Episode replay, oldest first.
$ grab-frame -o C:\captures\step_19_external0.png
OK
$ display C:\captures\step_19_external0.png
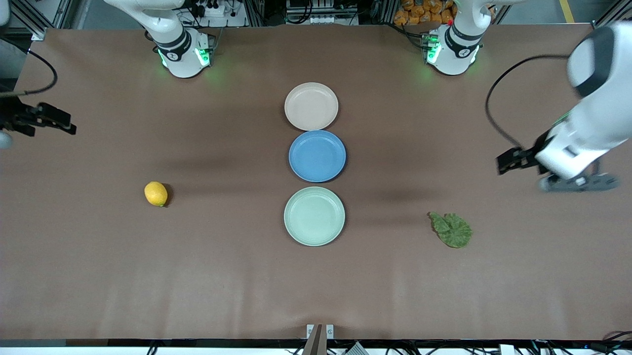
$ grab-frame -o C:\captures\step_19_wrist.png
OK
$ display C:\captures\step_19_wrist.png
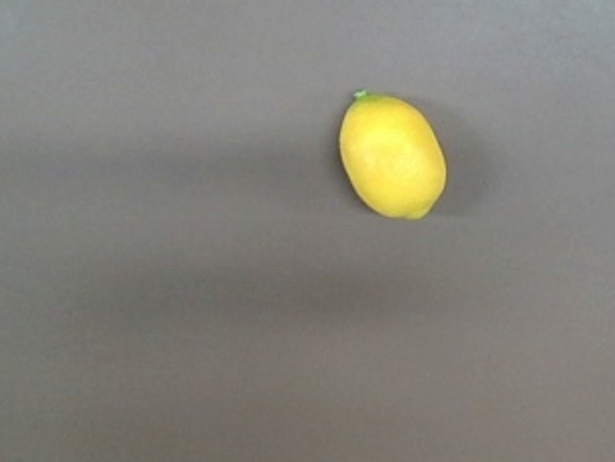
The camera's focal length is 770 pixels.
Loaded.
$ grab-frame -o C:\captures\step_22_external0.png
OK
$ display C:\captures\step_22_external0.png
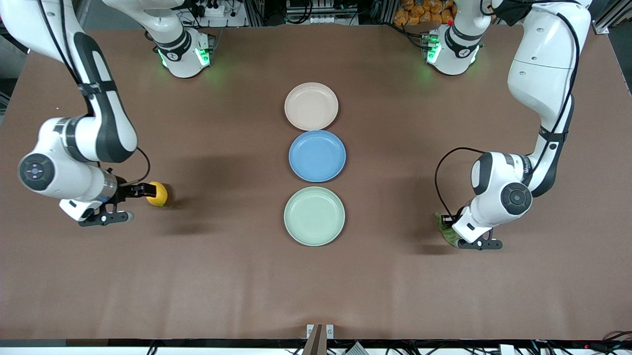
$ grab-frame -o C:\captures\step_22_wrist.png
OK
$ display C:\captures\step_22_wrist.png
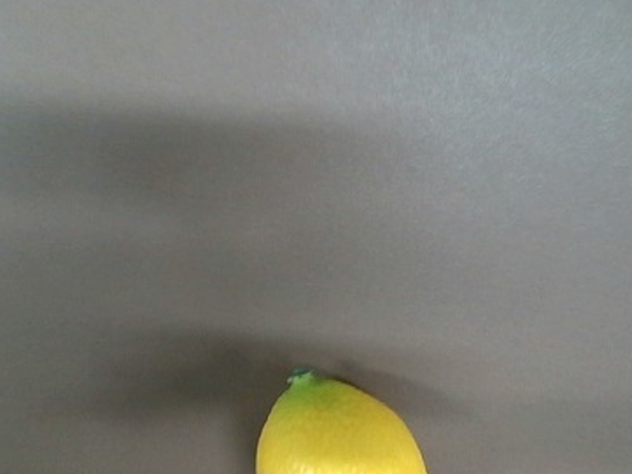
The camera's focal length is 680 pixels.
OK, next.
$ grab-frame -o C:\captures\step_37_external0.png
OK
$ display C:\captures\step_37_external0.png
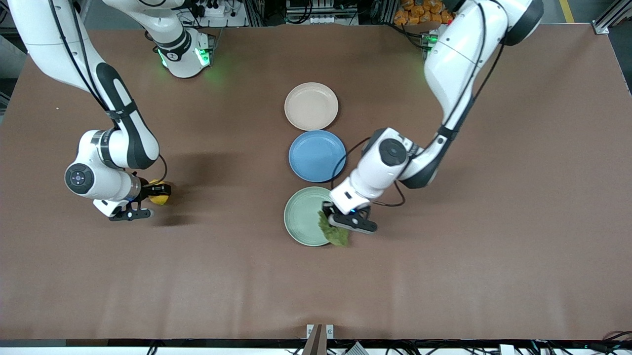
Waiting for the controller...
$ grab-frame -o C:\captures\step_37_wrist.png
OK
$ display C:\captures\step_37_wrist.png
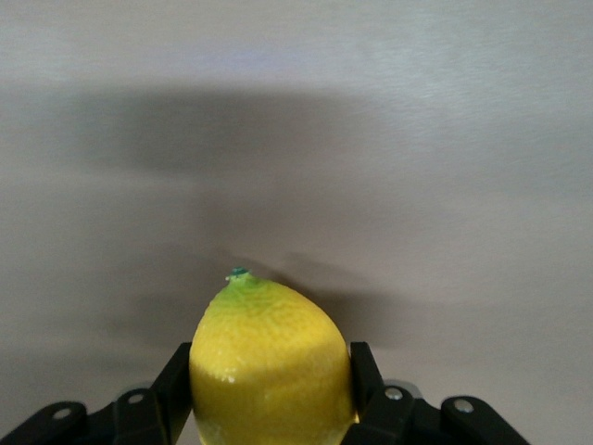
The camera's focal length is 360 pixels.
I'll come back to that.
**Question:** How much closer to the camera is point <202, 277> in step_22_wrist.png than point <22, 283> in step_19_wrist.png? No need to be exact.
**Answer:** 36 centimeters

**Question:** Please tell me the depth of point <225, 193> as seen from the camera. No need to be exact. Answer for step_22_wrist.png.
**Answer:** roughly 27 centimeters

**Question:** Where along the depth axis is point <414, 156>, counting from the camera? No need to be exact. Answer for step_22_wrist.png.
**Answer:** roughly 26 centimeters

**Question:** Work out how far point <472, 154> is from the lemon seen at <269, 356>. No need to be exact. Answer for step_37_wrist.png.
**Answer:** roughly 11 centimeters

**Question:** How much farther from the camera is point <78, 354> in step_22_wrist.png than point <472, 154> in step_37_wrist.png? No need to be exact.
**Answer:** 14 centimeters

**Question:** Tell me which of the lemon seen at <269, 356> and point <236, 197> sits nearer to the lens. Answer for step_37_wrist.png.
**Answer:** the lemon seen at <269, 356>

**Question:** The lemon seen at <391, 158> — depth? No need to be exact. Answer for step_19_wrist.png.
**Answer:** roughly 51 centimeters

